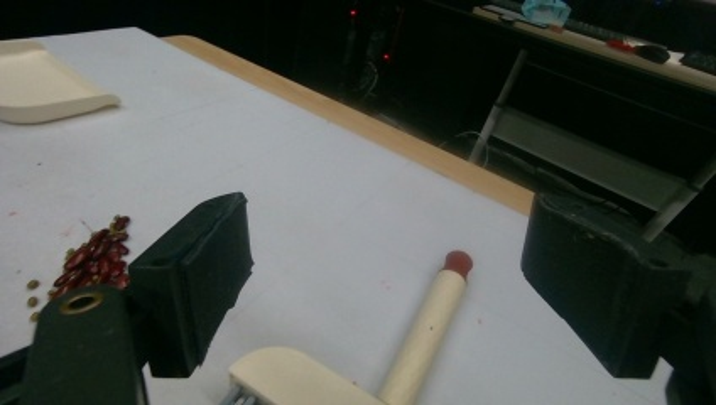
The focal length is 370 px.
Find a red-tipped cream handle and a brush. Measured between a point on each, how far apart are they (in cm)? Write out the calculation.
Red-tipped cream handle: pixel (421, 345), depth ≈ 23.2 cm
Brush: pixel (279, 377), depth ≈ 18.8 cm
Offset across the image ≈ 8.0 cm
Depth offset = 23.2 − 18.8 = 4.4 cm
Total distance = √(offset across the image² + depth offset²) = √(8.0² + 4.4²) = 9.1 cm
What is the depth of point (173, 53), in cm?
54.0
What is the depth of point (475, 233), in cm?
35.0
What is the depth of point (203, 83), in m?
0.48
